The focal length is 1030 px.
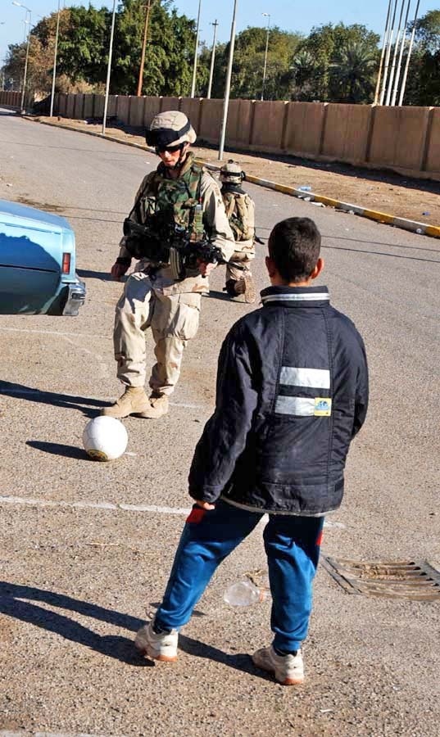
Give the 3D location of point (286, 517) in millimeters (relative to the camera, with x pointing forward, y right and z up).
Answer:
(3389, 218, -489)

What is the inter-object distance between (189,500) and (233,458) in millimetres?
2057

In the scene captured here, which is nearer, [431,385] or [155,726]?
[155,726]

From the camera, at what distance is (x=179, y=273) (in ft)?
20.2

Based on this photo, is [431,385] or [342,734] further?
[431,385]

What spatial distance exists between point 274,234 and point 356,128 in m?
34.8

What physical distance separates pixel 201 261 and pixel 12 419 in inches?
60.5

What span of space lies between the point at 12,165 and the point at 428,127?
1308 cm

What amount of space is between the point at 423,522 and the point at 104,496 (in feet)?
5.42

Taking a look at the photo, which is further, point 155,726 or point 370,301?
point 370,301

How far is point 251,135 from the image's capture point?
47.5m

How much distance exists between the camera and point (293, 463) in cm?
332

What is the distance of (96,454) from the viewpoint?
5.67 m

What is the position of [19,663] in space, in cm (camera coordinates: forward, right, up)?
(345, -67, -99)

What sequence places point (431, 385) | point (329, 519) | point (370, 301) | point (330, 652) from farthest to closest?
point (370, 301) > point (431, 385) > point (329, 519) > point (330, 652)

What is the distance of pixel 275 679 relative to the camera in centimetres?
356

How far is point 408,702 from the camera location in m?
3.51

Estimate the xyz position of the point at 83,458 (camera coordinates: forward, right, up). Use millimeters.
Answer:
(5770, -761, -506)

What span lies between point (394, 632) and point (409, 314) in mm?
7782

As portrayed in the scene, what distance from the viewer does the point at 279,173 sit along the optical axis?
33.8 metres

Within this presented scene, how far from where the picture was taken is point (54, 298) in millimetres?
6926

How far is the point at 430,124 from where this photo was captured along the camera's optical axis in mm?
31656

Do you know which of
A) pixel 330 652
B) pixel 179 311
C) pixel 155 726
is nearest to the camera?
pixel 155 726
